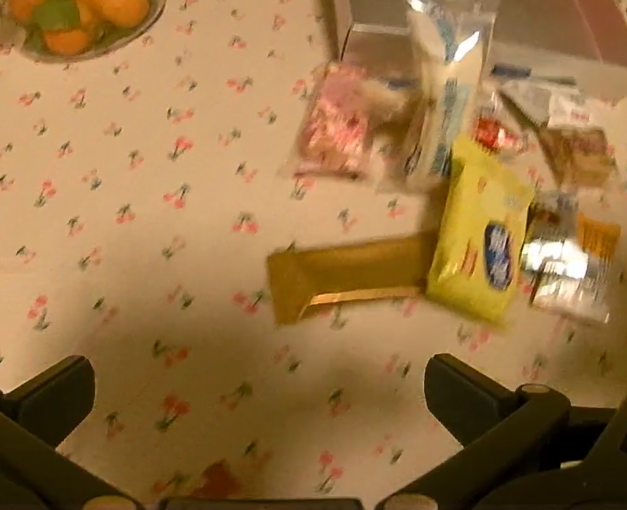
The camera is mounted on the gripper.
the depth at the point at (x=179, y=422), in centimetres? 22 centimeters or so.
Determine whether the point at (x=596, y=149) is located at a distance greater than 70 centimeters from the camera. no
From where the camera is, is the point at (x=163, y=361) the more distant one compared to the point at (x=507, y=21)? no
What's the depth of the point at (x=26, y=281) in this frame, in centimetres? Looks like 24 centimeters.
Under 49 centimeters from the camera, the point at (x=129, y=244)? yes
